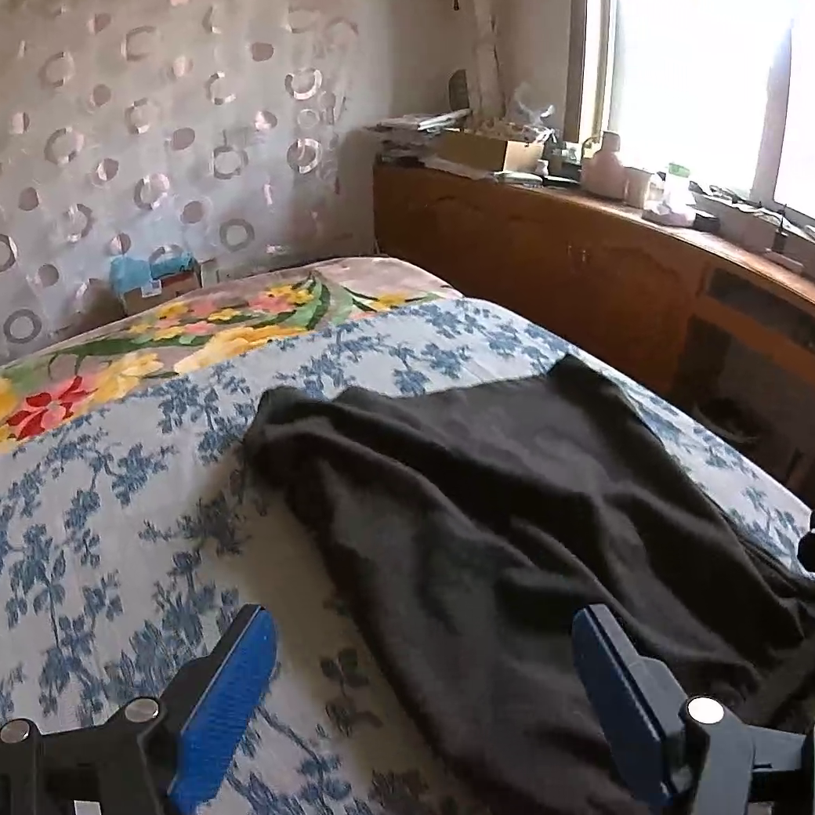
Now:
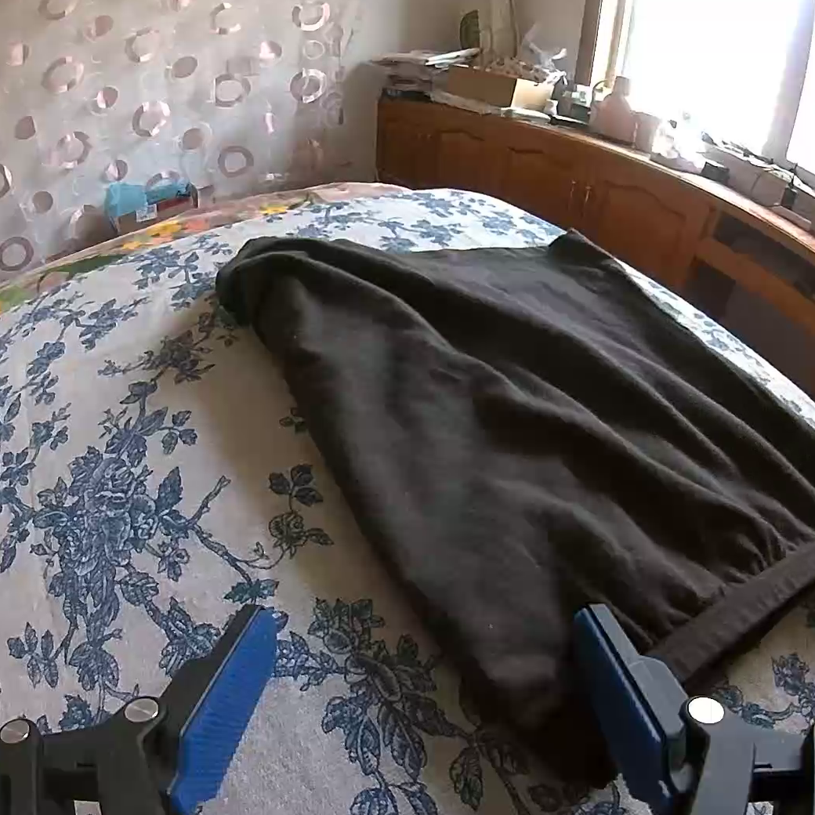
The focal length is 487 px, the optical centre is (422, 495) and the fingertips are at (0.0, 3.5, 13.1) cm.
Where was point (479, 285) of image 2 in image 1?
[490, 443]
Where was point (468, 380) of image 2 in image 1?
[486, 563]
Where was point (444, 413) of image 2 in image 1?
[467, 598]
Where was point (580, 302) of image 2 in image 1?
[580, 439]
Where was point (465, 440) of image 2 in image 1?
[486, 624]
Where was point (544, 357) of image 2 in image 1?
[550, 517]
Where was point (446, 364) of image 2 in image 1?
[467, 548]
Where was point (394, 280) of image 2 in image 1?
[412, 452]
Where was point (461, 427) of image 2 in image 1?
[483, 611]
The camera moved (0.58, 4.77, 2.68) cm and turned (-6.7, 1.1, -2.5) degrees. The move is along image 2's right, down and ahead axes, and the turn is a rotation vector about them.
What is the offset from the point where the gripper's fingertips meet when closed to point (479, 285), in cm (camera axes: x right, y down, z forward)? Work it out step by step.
In image 1: (490, 443)
Lens distortion: too large to triangulate
Depth by eye ≈ 21.8 cm
Right of the camera ≈ 2.7 cm
Down from the camera ≈ -10.1 cm
From the fingertips = (right, down, depth) - fingertips = (2.7, -10.1, 21.8) - (0.0, 3.5, 13.1) = (2.7, -13.6, 8.7) cm
Between the fingers? no
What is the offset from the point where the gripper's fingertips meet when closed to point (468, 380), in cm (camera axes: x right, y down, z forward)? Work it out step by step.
In image 1: (486, 563)
Lens distortion: small
With the camera's turn undone = (486, 563) rotated by (6.7, -1.1, 2.5) degrees = (474, 508)
Shift in y = 508 - 380 = 128 px
Pixels from centre = 508 - 495 = 13 px
Depth = (focal length × move down - pixels from centre × move ahead) / shift = (487 × 4.77 - 13 × 2.68) / 128 = (2322.99 - 34.84) / 128 = 2288.15 / 128 = 17.9 cm
Right of the camera = (x - centre x) × depth / focal length = (468 - 422) × 17.9 / 487 = 1.7 cm
Down from the camera = (y - centre y) × depth / focal length = (380 - 495) × 17.9 / 487 = -4.2 cm
From the fingertips = (right, down, depth) - fingertips = (1.7, -4.2, 17.9) - (0.0, 3.5, 13.1) = (1.7, -7.7, 4.8) cm
Between the fingers? no
